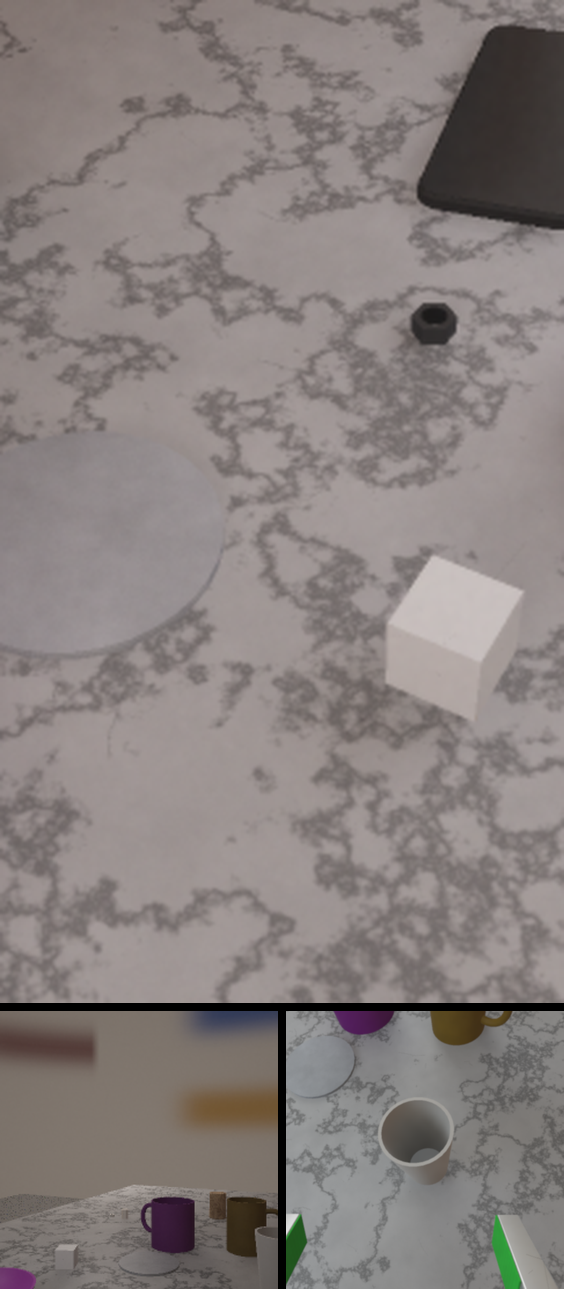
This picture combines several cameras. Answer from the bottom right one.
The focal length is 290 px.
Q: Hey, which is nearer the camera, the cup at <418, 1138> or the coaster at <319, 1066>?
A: cup
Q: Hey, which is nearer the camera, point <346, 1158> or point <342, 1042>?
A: point <346, 1158>
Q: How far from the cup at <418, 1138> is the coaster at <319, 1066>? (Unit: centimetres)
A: 19.6
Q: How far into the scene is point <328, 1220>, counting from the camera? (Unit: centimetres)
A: 32.8
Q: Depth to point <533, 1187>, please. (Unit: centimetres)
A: 31.4
